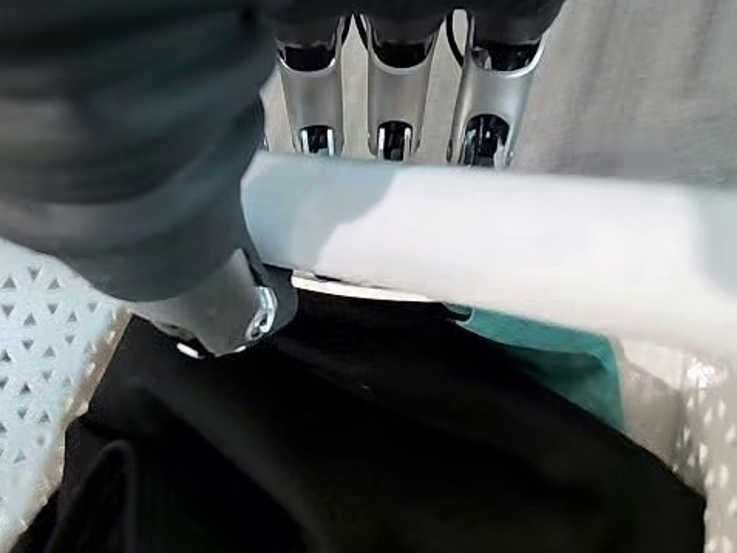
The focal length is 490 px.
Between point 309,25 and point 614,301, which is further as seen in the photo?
point 309,25

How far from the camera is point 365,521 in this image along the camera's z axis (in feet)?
0.56

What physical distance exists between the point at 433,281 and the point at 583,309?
2.6 centimetres

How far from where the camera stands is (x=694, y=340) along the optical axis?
0.08 metres

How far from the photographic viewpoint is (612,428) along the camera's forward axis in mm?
180

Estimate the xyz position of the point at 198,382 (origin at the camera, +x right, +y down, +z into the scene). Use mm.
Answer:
(-66, 41, 186)

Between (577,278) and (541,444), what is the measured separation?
11.6 centimetres

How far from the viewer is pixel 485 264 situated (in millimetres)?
84

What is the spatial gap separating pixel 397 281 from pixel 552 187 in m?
0.03

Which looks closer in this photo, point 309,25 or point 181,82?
point 181,82

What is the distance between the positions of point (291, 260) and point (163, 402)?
0.12 m

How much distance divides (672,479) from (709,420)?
0.083 feet

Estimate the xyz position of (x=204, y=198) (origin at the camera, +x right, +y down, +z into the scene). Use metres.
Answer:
(-0.023, -0.011, 0.068)

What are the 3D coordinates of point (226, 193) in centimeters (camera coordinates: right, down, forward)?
(-2.1, -1.2, 7.2)

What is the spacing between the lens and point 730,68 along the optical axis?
0.61 meters

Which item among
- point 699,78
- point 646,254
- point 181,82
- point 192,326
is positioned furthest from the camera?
point 699,78

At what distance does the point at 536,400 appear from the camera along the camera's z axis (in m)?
0.18

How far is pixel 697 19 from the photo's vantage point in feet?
2.08

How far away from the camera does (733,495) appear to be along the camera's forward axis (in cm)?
15.4

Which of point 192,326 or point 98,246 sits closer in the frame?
point 98,246

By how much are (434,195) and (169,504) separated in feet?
0.55

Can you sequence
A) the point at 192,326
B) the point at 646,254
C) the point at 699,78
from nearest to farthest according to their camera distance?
the point at 646,254
the point at 192,326
the point at 699,78

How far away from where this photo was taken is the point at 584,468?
0.17 m
